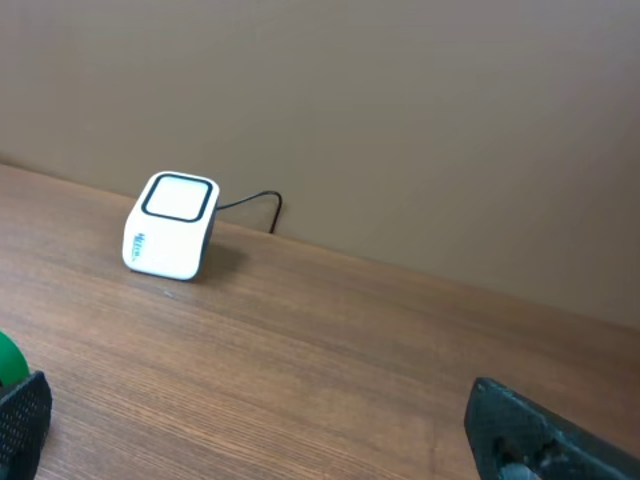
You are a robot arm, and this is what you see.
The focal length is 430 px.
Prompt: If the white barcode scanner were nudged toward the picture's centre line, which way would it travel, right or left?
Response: right

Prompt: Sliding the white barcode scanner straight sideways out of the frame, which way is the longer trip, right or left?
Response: right

